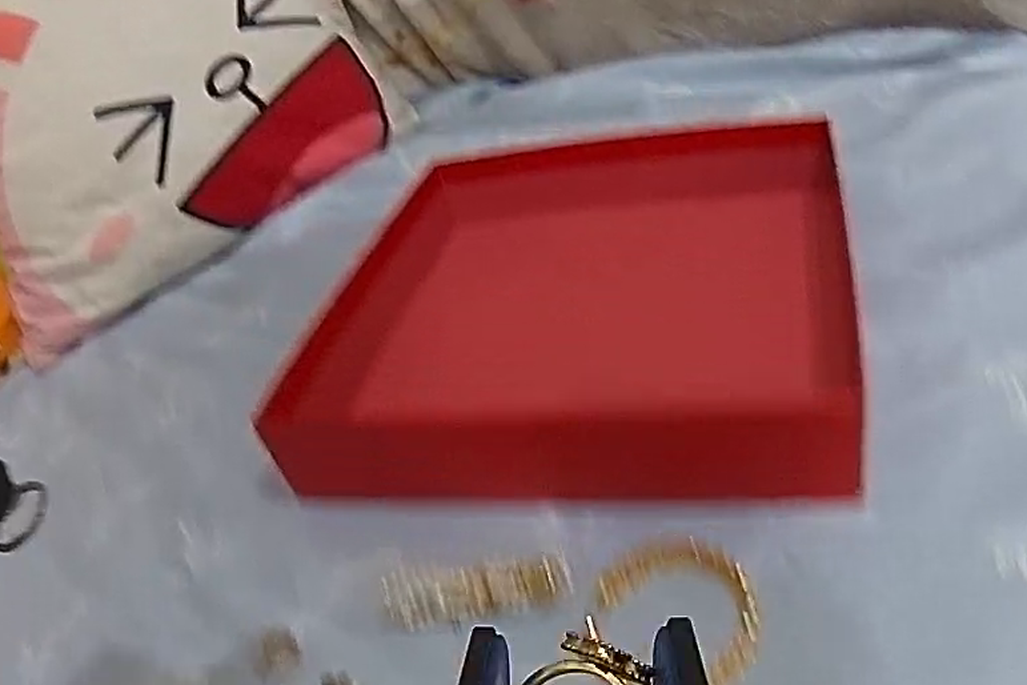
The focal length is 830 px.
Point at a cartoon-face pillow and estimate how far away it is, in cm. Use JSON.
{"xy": [137, 92], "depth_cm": 50.0}
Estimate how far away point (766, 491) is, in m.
0.293
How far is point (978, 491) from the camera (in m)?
0.281
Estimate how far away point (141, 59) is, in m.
0.497
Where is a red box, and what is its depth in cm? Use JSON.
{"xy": [604, 316], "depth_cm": 40.6}
